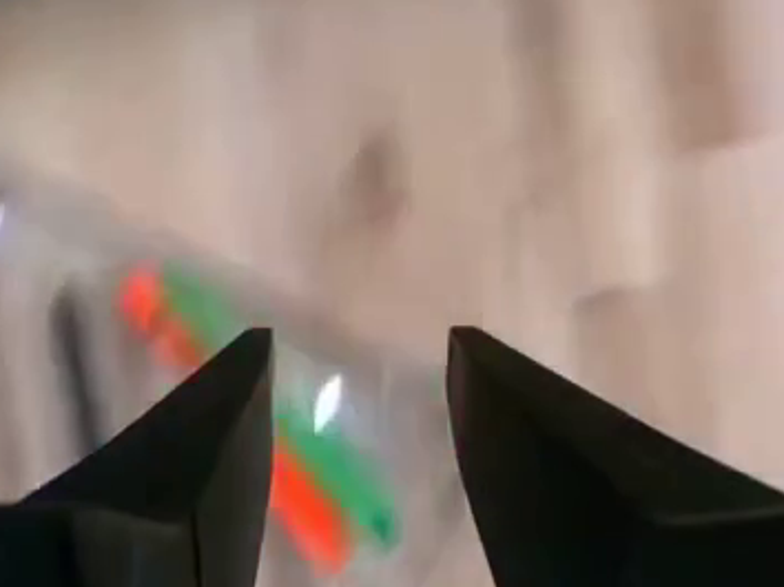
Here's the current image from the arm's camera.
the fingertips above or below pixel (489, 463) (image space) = Above.
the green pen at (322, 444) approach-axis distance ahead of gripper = 14.8 cm.
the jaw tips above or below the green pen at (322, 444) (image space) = Above.
